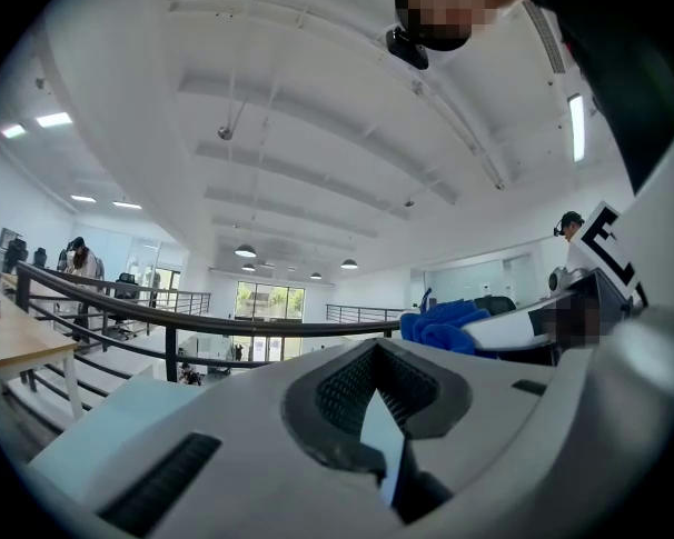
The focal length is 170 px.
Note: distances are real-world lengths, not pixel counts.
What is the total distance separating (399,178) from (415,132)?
1.139m

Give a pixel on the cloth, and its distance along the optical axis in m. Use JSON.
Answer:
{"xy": [442, 327], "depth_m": 0.149}

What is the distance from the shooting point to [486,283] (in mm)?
3738

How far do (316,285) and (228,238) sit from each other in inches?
149.77

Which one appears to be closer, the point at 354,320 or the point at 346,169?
the point at 346,169

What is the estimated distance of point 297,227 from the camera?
16.746ft

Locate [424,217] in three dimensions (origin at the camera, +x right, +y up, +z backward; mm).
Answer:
(2579, 1518, -4448)

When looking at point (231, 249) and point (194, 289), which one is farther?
point (231, 249)

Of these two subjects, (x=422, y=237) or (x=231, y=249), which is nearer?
(x=422, y=237)

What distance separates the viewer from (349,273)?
6224 millimetres

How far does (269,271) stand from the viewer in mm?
6276

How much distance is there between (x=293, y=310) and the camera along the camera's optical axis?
6313mm

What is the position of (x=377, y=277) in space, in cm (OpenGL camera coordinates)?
(137.8, -27.1, -559.0)

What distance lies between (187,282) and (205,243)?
1391mm

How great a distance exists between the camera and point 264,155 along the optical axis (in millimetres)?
2668

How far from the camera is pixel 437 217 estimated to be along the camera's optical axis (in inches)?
164.43

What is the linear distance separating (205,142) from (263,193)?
71.32 inches

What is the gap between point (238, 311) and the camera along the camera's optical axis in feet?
18.365
